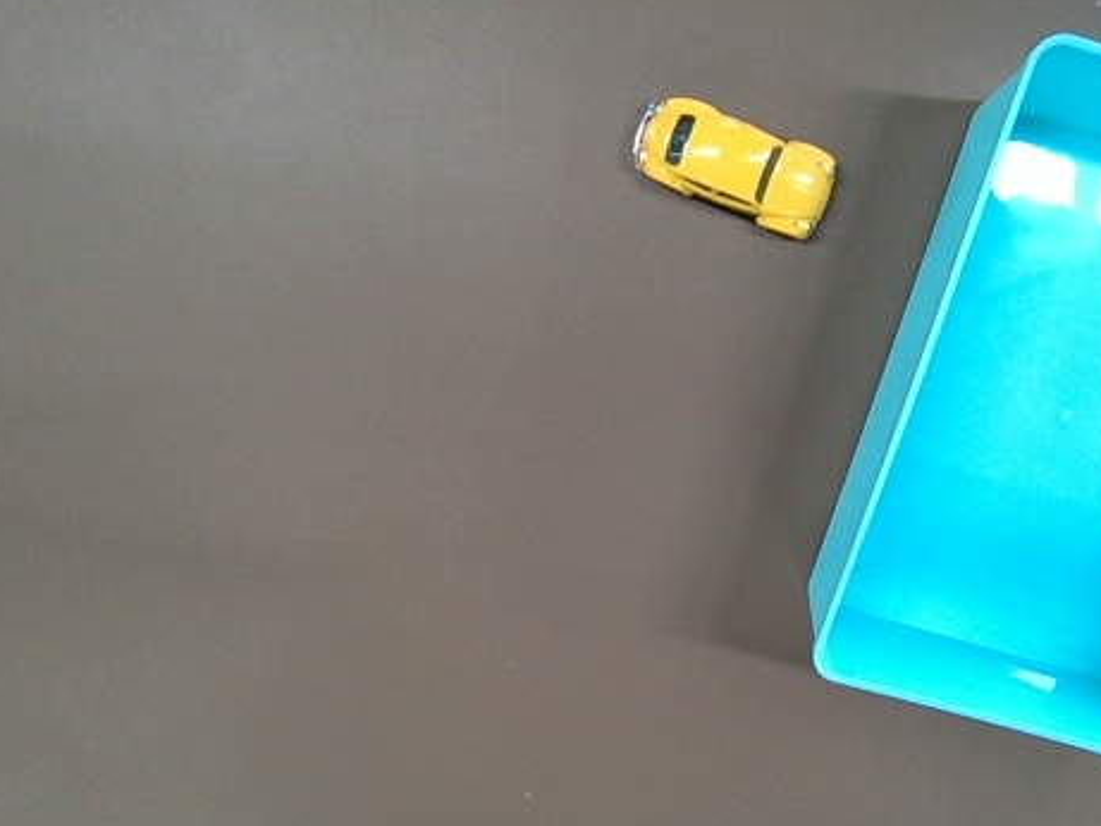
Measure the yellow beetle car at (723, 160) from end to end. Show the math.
True size ≈ 11.1 cm
Edges: (638, 127), (827, 201)
Size in the image = √((827 − 638)² + (201 − 127)²) = 203 px
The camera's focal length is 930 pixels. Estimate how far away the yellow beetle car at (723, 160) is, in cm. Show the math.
Distance from the camera = focal length × true size ÷ size in the image = 930 × 11.1 ÷ 203 = 50.9 cm
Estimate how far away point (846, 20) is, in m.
0.499
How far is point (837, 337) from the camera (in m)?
0.543
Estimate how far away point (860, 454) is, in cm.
53.0
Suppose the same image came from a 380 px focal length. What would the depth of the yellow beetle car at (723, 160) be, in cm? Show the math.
Distance from the camera = focal length × true size ÷ size in the image = 380 × 11.1 ÷ 203 = 20.8 cm
